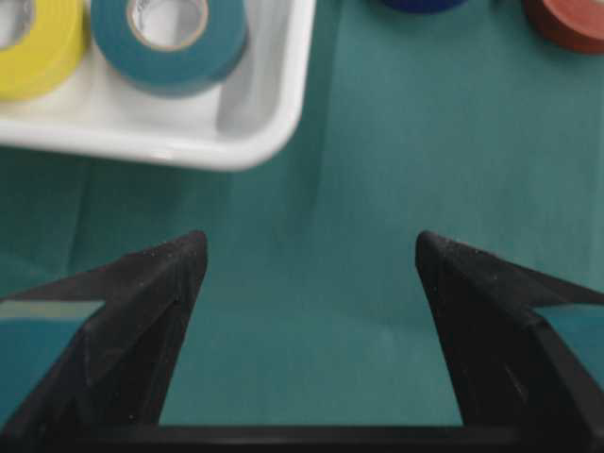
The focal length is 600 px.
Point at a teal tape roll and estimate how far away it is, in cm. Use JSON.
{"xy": [176, 65], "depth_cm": 27.3}
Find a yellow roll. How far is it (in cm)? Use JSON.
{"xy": [42, 58], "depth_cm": 27.3}
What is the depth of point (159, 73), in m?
0.272
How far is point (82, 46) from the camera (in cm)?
28.8
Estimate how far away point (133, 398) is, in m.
0.128
